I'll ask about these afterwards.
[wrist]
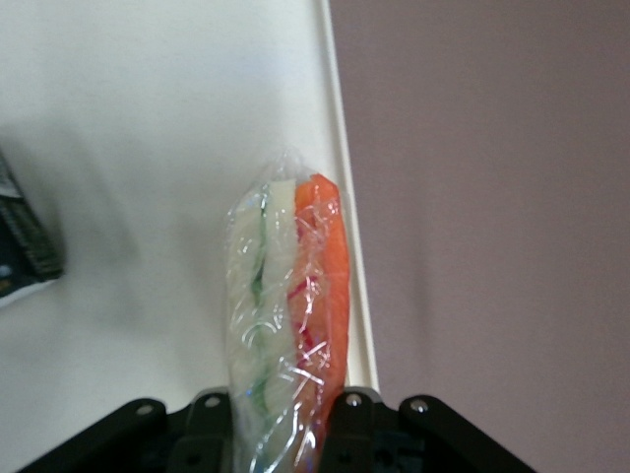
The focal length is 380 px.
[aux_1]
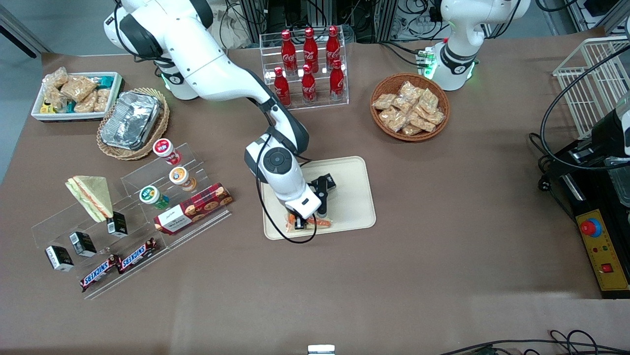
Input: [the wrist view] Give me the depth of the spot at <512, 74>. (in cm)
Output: 21.7 centimetres
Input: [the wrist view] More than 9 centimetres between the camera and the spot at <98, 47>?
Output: yep
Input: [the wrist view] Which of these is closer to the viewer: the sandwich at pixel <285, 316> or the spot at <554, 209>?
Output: the sandwich at pixel <285, 316>
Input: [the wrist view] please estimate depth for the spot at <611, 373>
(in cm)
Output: 23.0 centimetres
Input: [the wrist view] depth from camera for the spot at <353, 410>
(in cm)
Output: 10.4 centimetres
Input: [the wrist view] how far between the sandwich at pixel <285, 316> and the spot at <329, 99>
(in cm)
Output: 12.5 centimetres
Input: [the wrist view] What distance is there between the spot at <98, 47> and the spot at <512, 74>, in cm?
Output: 22.0 centimetres
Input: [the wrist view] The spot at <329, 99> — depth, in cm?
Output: 19.7 centimetres
